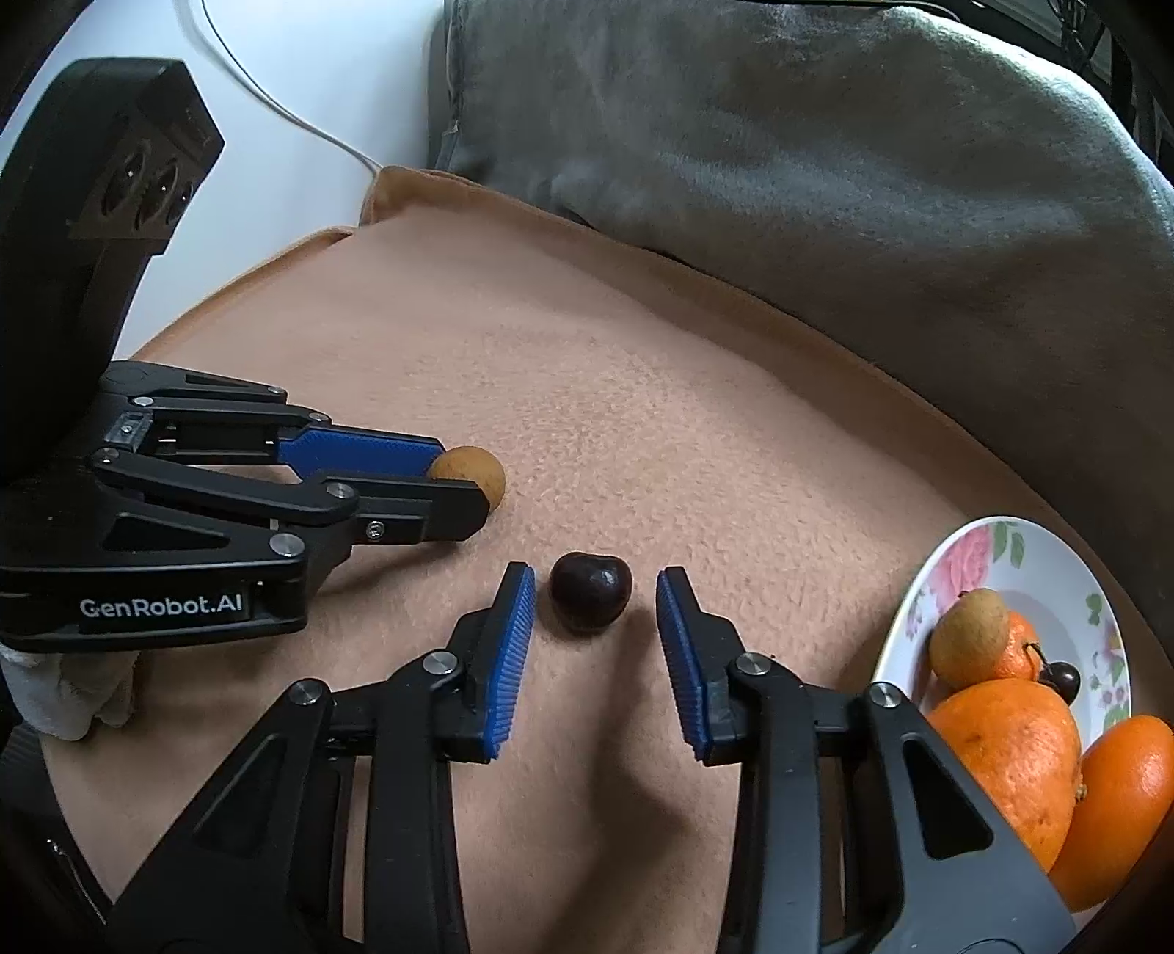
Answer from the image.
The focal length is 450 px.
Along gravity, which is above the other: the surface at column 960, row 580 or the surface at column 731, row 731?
the surface at column 731, row 731
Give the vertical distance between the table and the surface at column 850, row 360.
0.016 m
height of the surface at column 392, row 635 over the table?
0.000 m
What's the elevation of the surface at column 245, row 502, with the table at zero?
0.068 m
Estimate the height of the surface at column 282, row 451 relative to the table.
0.040 m
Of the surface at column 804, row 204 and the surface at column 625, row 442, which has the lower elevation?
the surface at column 625, row 442
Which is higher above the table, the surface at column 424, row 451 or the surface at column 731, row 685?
the surface at column 731, row 685
